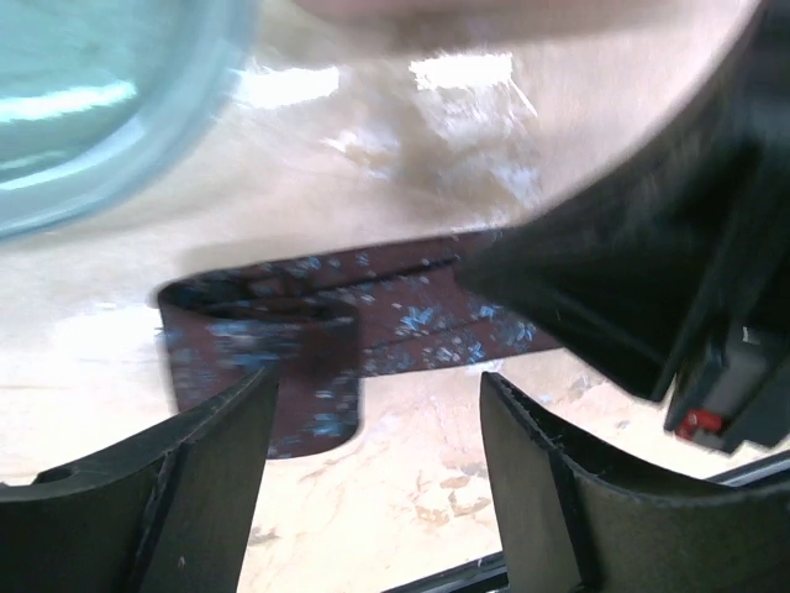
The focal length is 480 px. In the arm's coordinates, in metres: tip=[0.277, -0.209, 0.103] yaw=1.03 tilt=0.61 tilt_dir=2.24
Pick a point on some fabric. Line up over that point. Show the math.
Fabric: at (341, 318)
Going straight down, the gripper lands at: (354, 336)
Error right in the picture ≈ -0.005 m
Error up in the picture ≈ 0.007 m
Picture right, in the arm's axes = (cos(yaw), sin(yaw)) = (cos(1.03), sin(1.03)) = (0.515, 0.857)
Picture up, in the arm's axes = (-sin(yaw), cos(yaw)) = (-0.857, 0.515)
Move = error right × picture right + error up × picture up = -0.005 × (0.515, 0.857) + 0.007 × (-0.857, 0.515) = (-0.009, -0.001) m
Target = tip + move = (0.277, -0.209) + (-0.009, -0.001) = (0.268, -0.210) m
Distance to move = √((-0.009)² + (-0.001)²) = 0.009 m
Lined up to begin with (within 0.02 m)? 0.009 < 0.02, so yes
